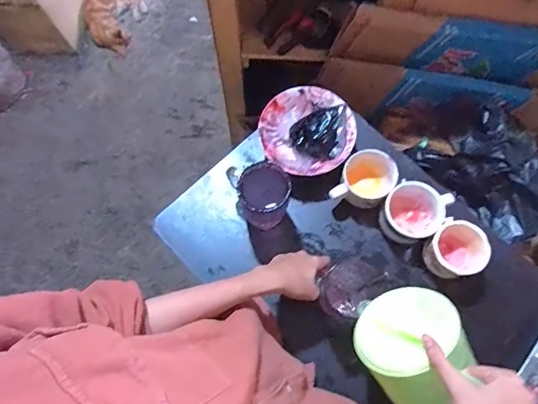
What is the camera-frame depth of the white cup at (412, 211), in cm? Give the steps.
Edge pixels: (427, 184), (397, 242)
Physical size across the view ≈ 10.3 cm
Size in the image = sqrt((427 - 397)^2 + (242 - 184)^2) = 65 px
Focal length ≈ 420 px
Depth = focal length * physical size / size in the image = 420 * 10.3 / 65 = 66.6 cm
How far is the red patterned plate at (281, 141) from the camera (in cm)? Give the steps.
Edge pixels: (257, 129), (357, 129)
Physical size across the view ≈ 16.5 cm
Size in the image = 357 - 257 = 100 px
Depth = focal length * physical size / size in the image = 420 * 16.5 / 100 = 69.3 cm
